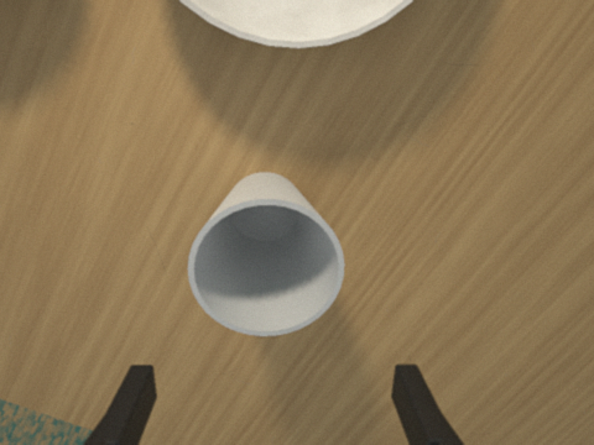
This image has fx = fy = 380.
Estimate depth: the cup at <265, 260>. Give it in millimeters. A rough figure will do. Just the number. Answer: 259
From the camera's point of view, is pixel <267, 10> or pixel <19, 315> farther away? Answer: pixel <19, 315>
depth from camera for pixel <298, 12>
Give it in millimeters. A rough figure will do. Just the number. Answer: 213
Taking depth into account, what's the distance between pixel <298, 12> and pixel <590, 219>? Give it in millimeters. A rough figure will do. Just the number. Answer: 270
